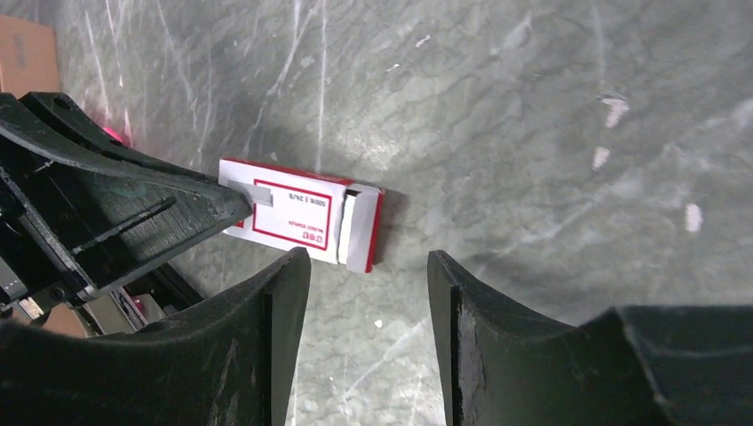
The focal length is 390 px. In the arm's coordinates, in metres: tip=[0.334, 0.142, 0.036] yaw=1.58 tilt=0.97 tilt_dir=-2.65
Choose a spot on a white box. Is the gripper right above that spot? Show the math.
White box: pixel (305, 216)
Where the gripper would land: (406, 250)
Offset right in the image ≈ -0.043 m
Offset up in the image ≈ 0.014 m
Image right, in the arm's axes = (cos(yaw), sin(yaw)) = (cos(1.58), sin(1.58)) = (-0.009, 1.000)
Image up, in the arm's axes = (-sin(yaw), cos(yaw)) = (-1.000, -0.009)
Move = offset right · image right + offset up · image up = -0.043 · (-0.009, 1.000) + 0.014 · (-1.000, -0.009) = (-0.014, -0.043) m
New position = tip + move = (0.334, 0.142) + (-0.014, -0.043) = (0.320, 0.099) m
Length of the move = √((-0.014)² + (-0.043)²) = 0.045 m
Lined up (within 0.02 m)? 0.045 ≥ 0.02, so no
